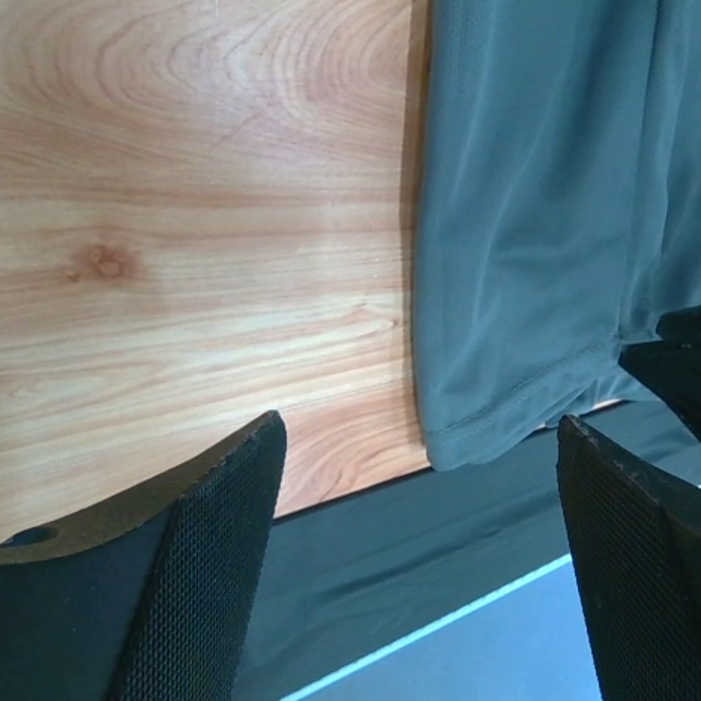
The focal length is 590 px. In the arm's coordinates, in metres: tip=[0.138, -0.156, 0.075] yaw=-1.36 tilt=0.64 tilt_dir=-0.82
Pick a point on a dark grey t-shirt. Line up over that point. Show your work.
Dark grey t-shirt: pixel (604, 116)
Where the gripper would land: (311, 315)
Error right in the picture: about 0.125 m
Error up in the picture: about 0.053 m
Picture right, in the arm's axes = (cos(yaw), sin(yaw)) = (cos(-1.36), sin(-1.36)) = (0.209, -0.978)
Picture up, in the arm's axes = (-sin(yaw), cos(yaw)) = (0.978, 0.209)
Move = error right * picture right + error up * picture up = 0.125 * (0.209, -0.978) + 0.053 * (0.978, 0.209) = (0.078, -0.111) m
Goal = tip + move = (0.138, -0.156) + (0.078, -0.111) = (0.216, -0.267) m
Length of the move = sqrt(0.078^2 + (-0.111)^2) = 0.136 m
Already lined up (within 0.02 m)? 0.136 >= 0.02, so no
